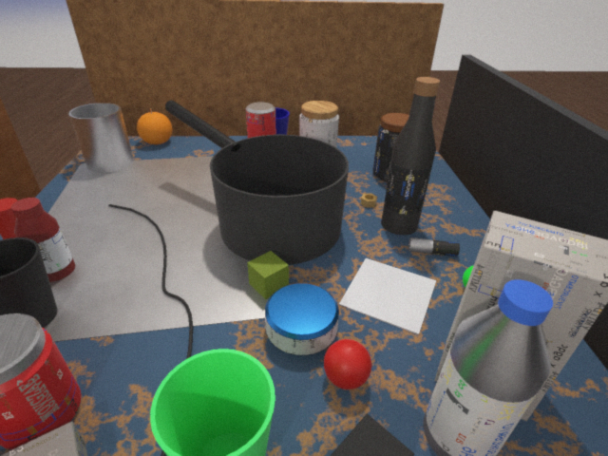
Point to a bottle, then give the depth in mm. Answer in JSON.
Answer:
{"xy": [490, 374], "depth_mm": 270}

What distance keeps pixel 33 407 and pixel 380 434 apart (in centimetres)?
28.6

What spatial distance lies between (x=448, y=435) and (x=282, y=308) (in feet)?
0.667

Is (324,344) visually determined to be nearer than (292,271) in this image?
Yes

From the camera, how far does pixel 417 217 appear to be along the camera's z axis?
607 mm

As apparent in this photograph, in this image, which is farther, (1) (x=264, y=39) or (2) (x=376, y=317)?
(1) (x=264, y=39)

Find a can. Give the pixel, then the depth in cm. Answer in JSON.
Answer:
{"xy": [301, 319], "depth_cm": 42.8}

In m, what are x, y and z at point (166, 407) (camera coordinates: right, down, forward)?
(-0.102, 0.133, 0.289)

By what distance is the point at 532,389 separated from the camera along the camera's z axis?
270mm

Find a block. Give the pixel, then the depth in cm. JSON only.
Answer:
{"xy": [268, 274], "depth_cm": 48.3}

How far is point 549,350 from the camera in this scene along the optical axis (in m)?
0.323

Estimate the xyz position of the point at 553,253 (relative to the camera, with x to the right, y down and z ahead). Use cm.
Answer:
(19.2, 1.9, 29.9)

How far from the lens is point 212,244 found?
589mm

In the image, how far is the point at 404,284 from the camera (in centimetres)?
52.5

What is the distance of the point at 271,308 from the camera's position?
441 millimetres

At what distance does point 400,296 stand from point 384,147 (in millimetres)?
322

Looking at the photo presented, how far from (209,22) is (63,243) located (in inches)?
23.48

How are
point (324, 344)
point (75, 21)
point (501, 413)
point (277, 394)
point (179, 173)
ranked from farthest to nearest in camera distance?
point (75, 21)
point (179, 173)
point (324, 344)
point (277, 394)
point (501, 413)

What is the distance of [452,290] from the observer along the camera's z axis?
521 mm

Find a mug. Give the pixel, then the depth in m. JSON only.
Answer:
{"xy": [102, 137], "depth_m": 0.727}

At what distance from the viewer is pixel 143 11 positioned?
0.839 metres
